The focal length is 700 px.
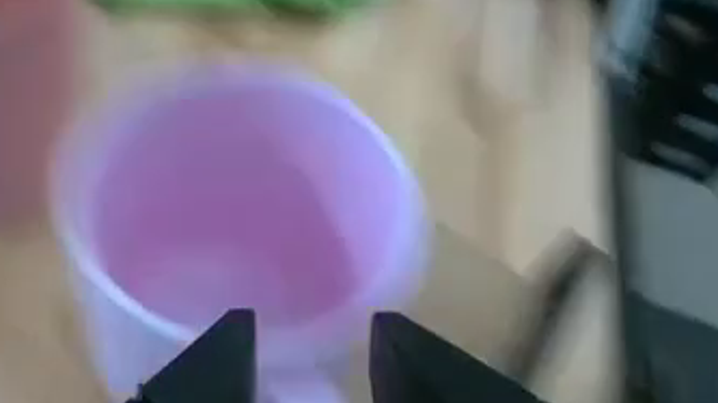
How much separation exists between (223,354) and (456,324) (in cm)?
18.8

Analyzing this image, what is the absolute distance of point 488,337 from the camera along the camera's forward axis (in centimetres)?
26.5

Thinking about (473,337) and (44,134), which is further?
(473,337)

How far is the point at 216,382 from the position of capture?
0.252 feet

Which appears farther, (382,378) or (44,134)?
(44,134)

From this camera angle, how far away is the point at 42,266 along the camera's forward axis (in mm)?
229

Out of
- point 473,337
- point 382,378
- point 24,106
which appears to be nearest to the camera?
point 382,378

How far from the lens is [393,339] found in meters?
0.096

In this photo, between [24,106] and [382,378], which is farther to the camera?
[24,106]

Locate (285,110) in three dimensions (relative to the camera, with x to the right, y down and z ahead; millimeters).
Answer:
(-20, -25, 190)

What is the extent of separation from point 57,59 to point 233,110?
0.058m

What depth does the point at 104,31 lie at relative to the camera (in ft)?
1.011

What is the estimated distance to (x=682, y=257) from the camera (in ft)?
5.458

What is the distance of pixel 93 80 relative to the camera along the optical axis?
28.6 centimetres

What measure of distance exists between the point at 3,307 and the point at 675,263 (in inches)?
64.69

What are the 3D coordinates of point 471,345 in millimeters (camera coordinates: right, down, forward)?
(40, 53, 261)

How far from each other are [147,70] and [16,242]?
0.104 meters

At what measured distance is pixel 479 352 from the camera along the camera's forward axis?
0.854 feet

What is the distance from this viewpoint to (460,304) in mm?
270

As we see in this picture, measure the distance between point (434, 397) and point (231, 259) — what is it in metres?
0.161

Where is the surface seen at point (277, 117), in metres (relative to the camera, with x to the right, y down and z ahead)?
(-0.023, -0.023, 0.192)

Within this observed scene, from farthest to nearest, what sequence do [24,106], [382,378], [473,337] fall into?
1. [473,337]
2. [24,106]
3. [382,378]
